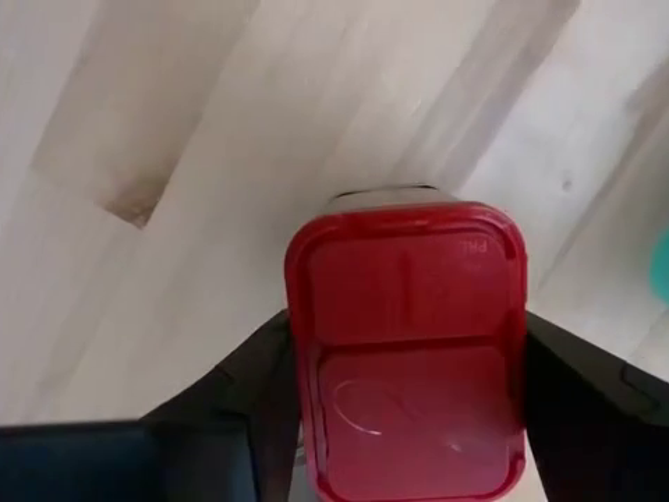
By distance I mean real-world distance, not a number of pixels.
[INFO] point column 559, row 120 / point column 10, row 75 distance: 19.6 cm
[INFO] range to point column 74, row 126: 16.8 cm
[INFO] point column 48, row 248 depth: 17.8 cm
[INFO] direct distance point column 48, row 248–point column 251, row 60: 10.5 cm
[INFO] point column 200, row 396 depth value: 6.7 cm
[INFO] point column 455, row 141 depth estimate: 16.0 cm
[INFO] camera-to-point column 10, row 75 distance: 16.6 cm
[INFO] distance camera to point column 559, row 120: 15.6 cm
